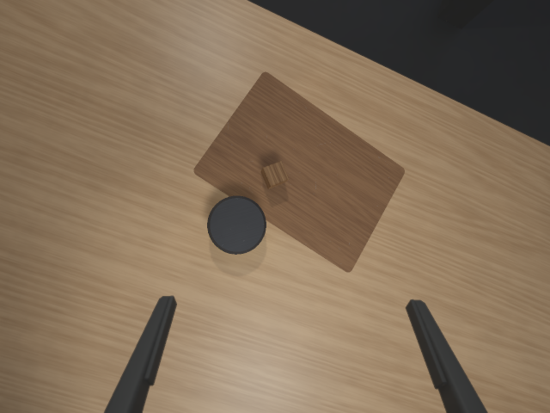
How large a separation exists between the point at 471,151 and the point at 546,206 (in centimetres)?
19.1

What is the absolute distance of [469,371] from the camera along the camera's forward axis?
0.476 m

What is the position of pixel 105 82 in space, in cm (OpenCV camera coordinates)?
(-25.7, -18.8, 42.3)

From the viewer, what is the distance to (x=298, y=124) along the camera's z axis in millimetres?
470

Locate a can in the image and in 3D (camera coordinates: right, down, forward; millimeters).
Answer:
(236, 224), at (-55, 26, 399)

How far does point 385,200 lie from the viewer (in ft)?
1.583

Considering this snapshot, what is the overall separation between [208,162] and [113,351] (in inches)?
11.79

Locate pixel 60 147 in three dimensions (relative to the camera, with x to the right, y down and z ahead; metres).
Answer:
(-0.309, -0.085, 0.403)

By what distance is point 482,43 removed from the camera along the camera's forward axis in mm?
1652

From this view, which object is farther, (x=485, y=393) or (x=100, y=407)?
(x=485, y=393)

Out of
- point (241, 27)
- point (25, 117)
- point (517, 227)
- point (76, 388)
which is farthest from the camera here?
point (517, 227)

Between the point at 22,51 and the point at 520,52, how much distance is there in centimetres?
237.1

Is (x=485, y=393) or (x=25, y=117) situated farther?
(x=485, y=393)

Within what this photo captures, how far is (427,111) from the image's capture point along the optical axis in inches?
20.36

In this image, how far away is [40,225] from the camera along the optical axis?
388 millimetres

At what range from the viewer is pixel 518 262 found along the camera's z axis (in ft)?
1.695

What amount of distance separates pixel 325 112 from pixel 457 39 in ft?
5.602

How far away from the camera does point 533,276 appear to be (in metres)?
0.519
